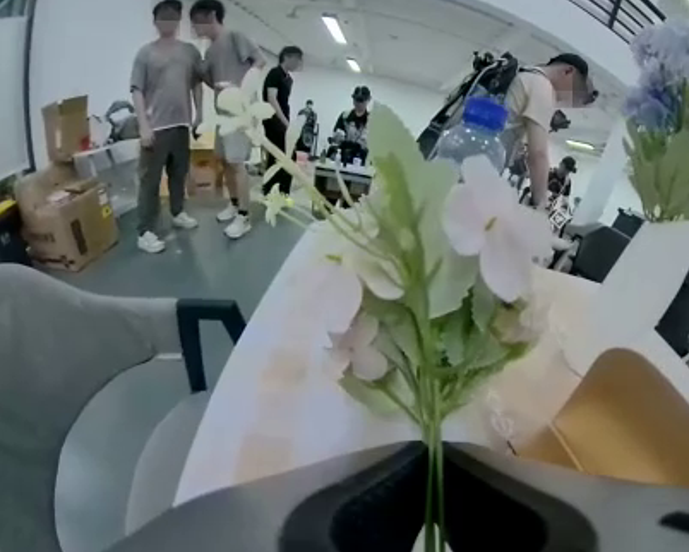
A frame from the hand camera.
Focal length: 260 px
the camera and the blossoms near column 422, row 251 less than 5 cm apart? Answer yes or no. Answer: No
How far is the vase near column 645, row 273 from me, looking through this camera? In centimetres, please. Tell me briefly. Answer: The vase near column 645, row 273 lies at roughly 13.0 cm from the camera.
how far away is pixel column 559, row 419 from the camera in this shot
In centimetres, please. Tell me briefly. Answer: The range from the camera to pixel column 559, row 419 is 13.1 cm.
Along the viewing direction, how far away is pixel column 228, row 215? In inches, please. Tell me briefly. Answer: In camera coordinates, pixel column 228, row 215 has a depth of 104.5 in.
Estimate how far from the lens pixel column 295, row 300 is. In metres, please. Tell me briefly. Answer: In camera coordinates, pixel column 295, row 300 has a depth of 0.266 m.
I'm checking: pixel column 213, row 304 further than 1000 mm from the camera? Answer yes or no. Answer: No
